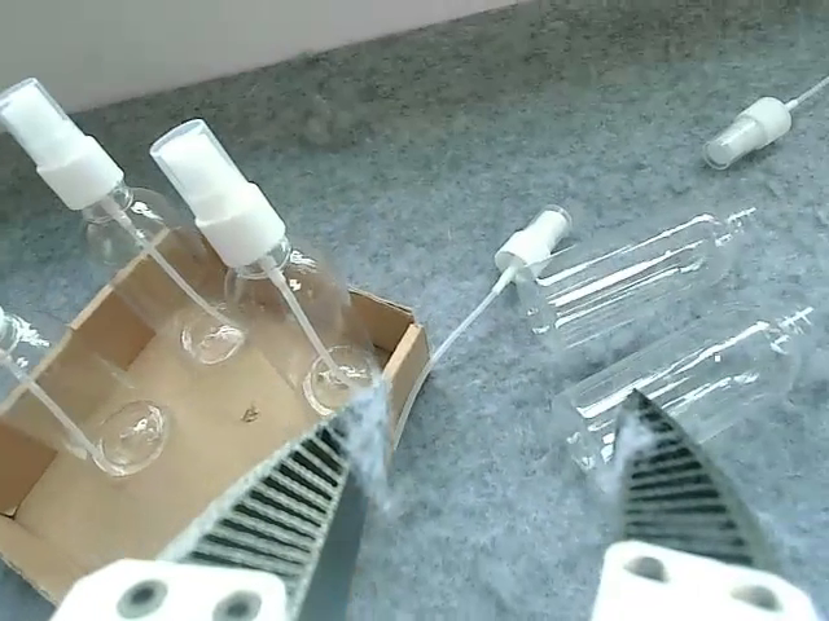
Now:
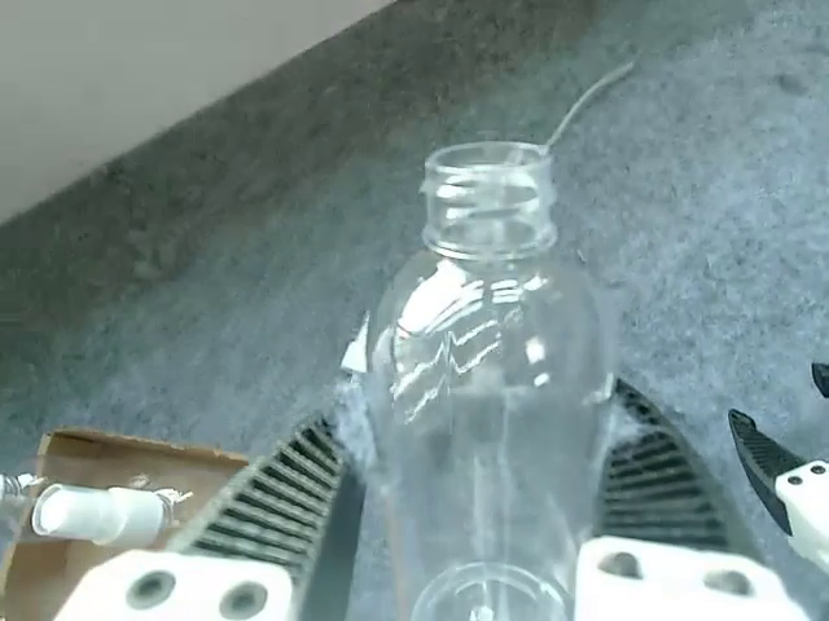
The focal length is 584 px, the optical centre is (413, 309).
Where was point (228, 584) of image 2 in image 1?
on the gripper
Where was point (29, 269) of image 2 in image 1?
[206, 117]
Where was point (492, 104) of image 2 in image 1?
[734, 64]
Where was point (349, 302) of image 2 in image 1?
[516, 208]
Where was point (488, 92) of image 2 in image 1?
[731, 54]
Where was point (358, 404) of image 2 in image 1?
moved
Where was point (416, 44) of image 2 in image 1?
[658, 5]
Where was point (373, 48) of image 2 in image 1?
[610, 2]
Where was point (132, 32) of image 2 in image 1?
out of view
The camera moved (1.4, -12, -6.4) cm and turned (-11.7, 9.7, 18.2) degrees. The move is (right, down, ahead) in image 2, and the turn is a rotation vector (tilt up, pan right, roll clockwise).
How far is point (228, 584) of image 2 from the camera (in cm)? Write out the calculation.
Match in image 1: it moves with the camera, so can't triangulate
Estimated depth: about 7.6 cm
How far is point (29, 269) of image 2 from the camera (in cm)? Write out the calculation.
Match in image 1: (206, 117)
Lens distortion: small
Without the rotation = (206, 117) rotated by (11.7, -9.7, -18.2) degrees = (-19, 59)
Shift in y = 59 - 269 = -210 px
Pixels from centre = 59 - 309 = -250 px
Depth = (focal length * move down - pixels from centre * move ahead) / shift = (584 * (-12) - (-250) * (-6.4)) / (-210) = (-7008 - 1600) / (-210) = -8608 / (-210) = 41.0 cm
